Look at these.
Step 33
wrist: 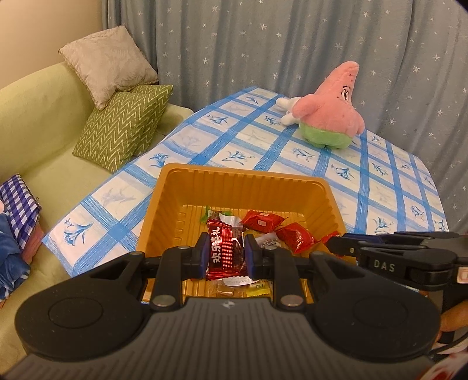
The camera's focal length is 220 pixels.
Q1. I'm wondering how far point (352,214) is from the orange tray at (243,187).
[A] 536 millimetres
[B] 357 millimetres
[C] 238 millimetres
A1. [C]

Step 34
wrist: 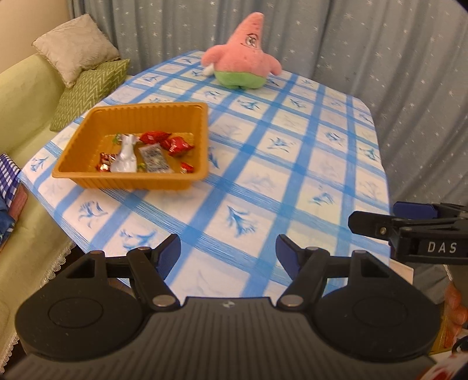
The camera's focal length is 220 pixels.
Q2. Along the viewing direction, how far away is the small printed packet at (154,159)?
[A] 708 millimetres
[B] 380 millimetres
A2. [B]

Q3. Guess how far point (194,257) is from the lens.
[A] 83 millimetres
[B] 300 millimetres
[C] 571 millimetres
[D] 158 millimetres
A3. [B]

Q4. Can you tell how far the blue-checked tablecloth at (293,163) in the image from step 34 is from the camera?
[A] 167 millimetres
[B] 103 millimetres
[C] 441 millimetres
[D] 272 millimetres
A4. [C]

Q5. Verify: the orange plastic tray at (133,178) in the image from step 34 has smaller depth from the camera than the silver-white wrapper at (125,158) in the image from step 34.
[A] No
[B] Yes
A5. [B]

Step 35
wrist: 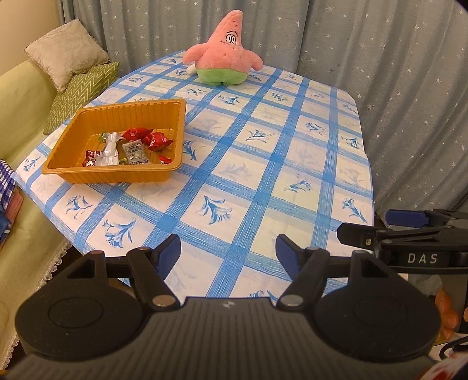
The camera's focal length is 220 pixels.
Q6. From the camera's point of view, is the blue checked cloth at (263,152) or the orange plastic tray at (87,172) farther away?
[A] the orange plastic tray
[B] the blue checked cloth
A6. [B]

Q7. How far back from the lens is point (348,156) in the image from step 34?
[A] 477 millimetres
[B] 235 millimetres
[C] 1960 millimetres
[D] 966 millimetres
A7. [A]

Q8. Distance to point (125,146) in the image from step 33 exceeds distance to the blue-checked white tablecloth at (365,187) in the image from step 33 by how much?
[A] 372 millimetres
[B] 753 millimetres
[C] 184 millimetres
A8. [A]

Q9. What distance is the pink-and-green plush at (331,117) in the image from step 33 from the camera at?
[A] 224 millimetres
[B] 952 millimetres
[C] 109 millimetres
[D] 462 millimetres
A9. [D]

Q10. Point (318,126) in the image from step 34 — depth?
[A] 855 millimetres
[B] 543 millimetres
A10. [B]

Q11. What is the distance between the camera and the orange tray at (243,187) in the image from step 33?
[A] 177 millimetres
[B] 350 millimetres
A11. [B]

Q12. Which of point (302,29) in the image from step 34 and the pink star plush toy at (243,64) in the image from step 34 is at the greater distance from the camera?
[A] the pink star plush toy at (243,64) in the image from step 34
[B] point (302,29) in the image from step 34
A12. [B]

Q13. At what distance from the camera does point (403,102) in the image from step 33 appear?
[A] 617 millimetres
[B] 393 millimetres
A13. [A]

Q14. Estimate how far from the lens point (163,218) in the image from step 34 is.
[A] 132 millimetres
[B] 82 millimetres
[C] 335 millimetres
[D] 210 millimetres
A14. [C]

